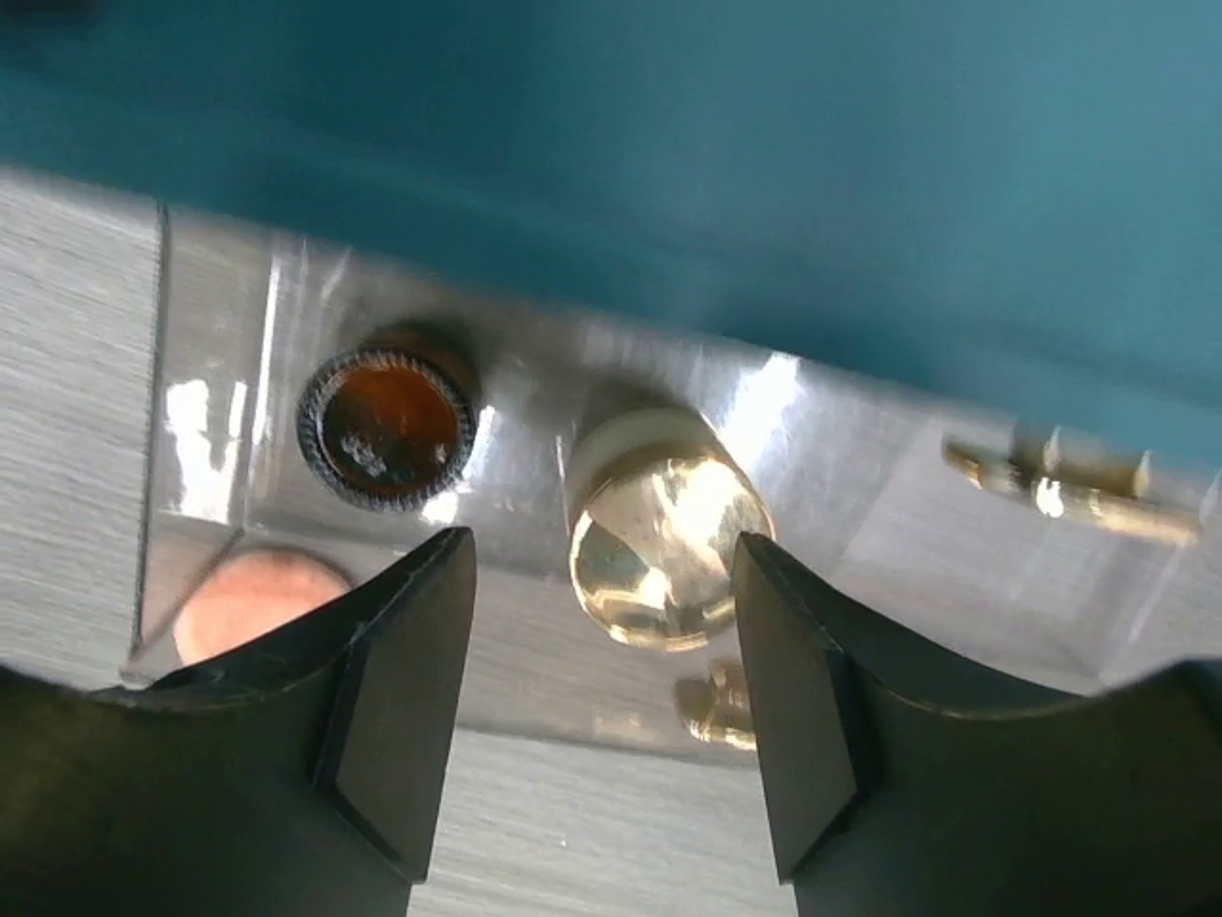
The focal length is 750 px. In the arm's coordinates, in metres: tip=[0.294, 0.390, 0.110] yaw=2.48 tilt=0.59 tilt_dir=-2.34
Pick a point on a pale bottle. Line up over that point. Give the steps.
Pale bottle: pixel (657, 526)
Where the gripper would land: (589, 481)
Error right in the picture ~ 0.016 m
Error up in the picture ~ -0.007 m
Picture right, in the arm's axes = (cos(yaw), sin(yaw)) = (cos(2.48), sin(2.48)) = (-0.789, 0.614)
Picture up, in the arm's axes = (-sin(yaw), cos(yaw)) = (-0.614, -0.789)
Move = error right * picture right + error up * picture up = 0.016 * (-0.789, 0.614) + (-0.007) * (-0.614, -0.789) = (-0.008, 0.015) m
Target = tip + move = (0.294, 0.390) + (-0.008, 0.015) = (0.286, 0.405) m
Length of the move = sqrt((-0.008)**2 + 0.015**2) = 0.017 m
Lined up already (within 0.02 m)? 0.017 < 0.02, so yes
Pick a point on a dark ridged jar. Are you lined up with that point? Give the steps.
Dark ridged jar: pixel (386, 425)
Where the gripper would land: (589, 481)
Error right in the picture ~ -0.052 m
Error up in the picture ~ 0.013 m
Picture right, in the arm's axes = (cos(yaw), sin(yaw)) = (cos(2.48), sin(2.48)) = (-0.789, 0.614)
Picture up, in the arm's axes = (-sin(yaw), cos(yaw)) = (-0.614, -0.789)
Move = error right * picture right + error up * picture up = -0.052 * (-0.789, 0.614) + 0.013 * (-0.614, -0.789) = (0.033, -0.042) m
Target = tip + move = (0.294, 0.390) + (0.033, -0.042) = (0.327, 0.348) m
Length of the move = sqrt(0.033**2 + (-0.042)**2) = 0.053 m
Lined up (within 0.02 m)? 0.053 >= 0.02, so no
